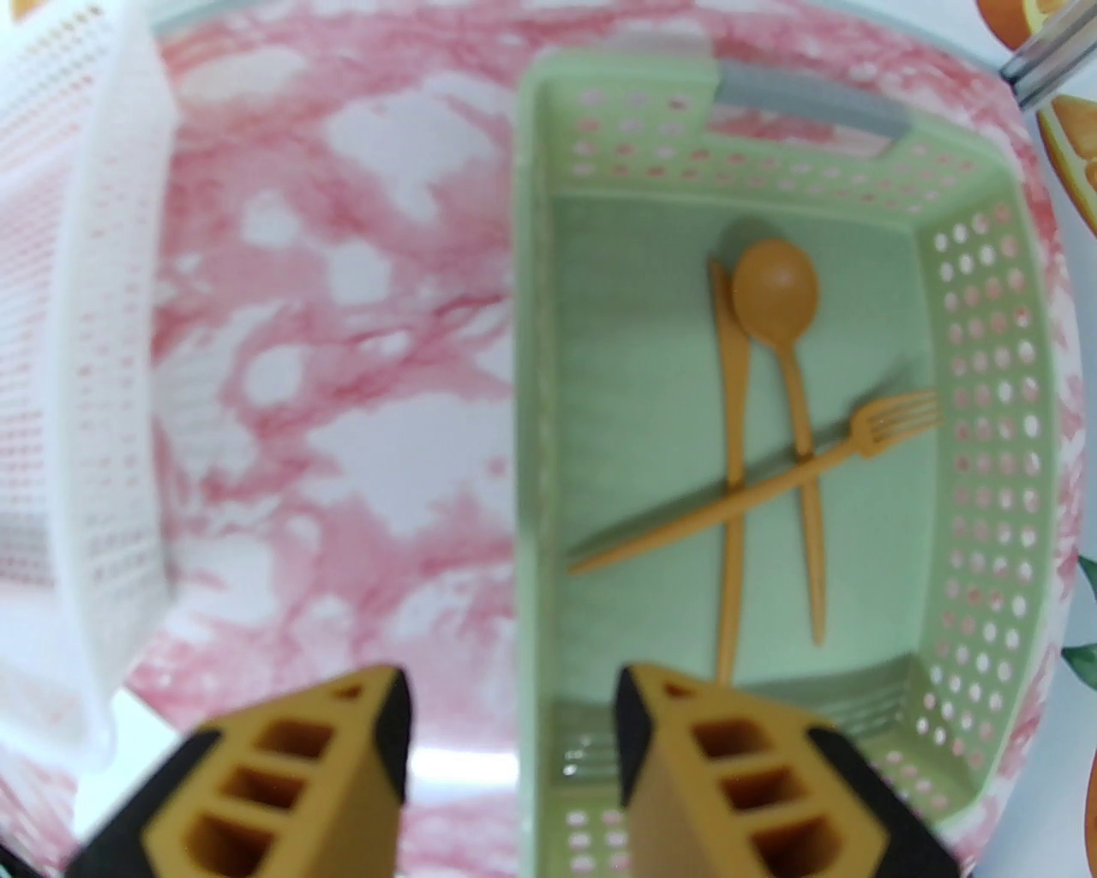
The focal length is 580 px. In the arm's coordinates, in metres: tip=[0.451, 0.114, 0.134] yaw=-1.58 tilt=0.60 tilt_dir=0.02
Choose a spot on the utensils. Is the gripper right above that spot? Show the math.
Utensils: pixel (745, 496)
Spot straight below the gripper: (528, 628)
Offset right in the image ≈ 0.085 m
Offset up in the image ≈ 0.031 m
Image right, in the arm's axes = (cos(yaw), sin(yaw)) = (cos(-1.58), sin(-1.58)) = (-0.009, -1.000)
Image up, in the arm's axes = (-sin(yaw), cos(yaw)) = (1.000, -0.009)
Move = offset right × image right + offset up × image up = 0.085 × (-0.009, -1.000) + 0.031 × (1.000, -0.009) = (0.030, -0.085) m
Target = tip + move = (0.451, 0.114) + (0.030, -0.085) = (0.481, 0.029) m
Distance to move = √(0.030² + (-0.085)²) = 0.090 m
Lined up (within 0.02 m)? 0.090 ≥ 0.02, so no
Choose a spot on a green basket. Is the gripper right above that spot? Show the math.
Green basket: pixel (986, 429)
Spot straight below the gripper: (528, 628)
Offset right in the image ≈ 0.201 m
Offset up in the image ≈ 0.052 m
Image right, in the arm's axes = (cos(yaw), sin(yaw)) = (cos(-1.58), sin(-1.58)) = (-0.009, -1.000)
Image up, in the arm's axes = (-sin(yaw), cos(yaw)) = (1.000, -0.009)
Move = offset right × image right + offset up × image up = 0.201 × (-0.009, -1.000) + 0.052 × (1.000, -0.009) = (0.050, -0.201) m
Target = tip + move = (0.451, 0.114) + (0.050, -0.201) = (0.501, -0.087) m
Distance to move = √(0.050² + (-0.201)²) = 0.207 m
Lined up (within 0.02 m)? 0.207 ≥ 0.02, so no
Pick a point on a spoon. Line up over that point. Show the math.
Spoon: pixel (776, 291)
Spot straight below the gripper: (528, 628)
Offset right in the image ≈ 0.100 m
Offset up in the image ≈ 0.110 m
Image right, in the arm's axes = (cos(yaw), sin(yaw)) = (cos(-1.58), sin(-1.58)) = (-0.009, -1.000)
Image up, in the arm's axes = (-sin(yaw), cos(yaw)) = (1.000, -0.009)
Move = offset right × image right + offset up × image up = 0.100 × (-0.009, -1.000) + 0.110 × (1.000, -0.009) = (0.109, -0.101) m
Target = tip + move = (0.451, 0.114) + (0.109, -0.101) = (0.560, 0.013) m
Distance to move = √(0.109² + (-0.101)²) = 0.149 m
Lined up before the move (within 0.02 m)? 0.149 ≥ 0.02, so no
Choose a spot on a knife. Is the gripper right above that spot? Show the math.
Knife: pixel (734, 412)
Spot straight below the gripper: (528, 628)
Offset right in the image ≈ 0.083 m
Offset up in the image ≈ 0.065 m
Image right, in the arm's axes = (cos(yaw), sin(yaw)) = (cos(-1.58), sin(-1.58)) = (-0.009, -1.000)
Image up, in the arm's axes = (-sin(yaw), cos(yaw)) = (1.000, -0.009)
Move = offset right × image right + offset up × image up = 0.083 × (-0.009, -1.000) + 0.065 × (1.000, -0.009) = (0.064, -0.084) m
Target = tip + move = (0.451, 0.114) + (0.064, -0.084) = (0.515, 0.030) m
Distance to move = √(0.064² + (-0.084)²) = 0.106 m
Lined up (within 0.02 m)? 0.106 ≥ 0.02, so no
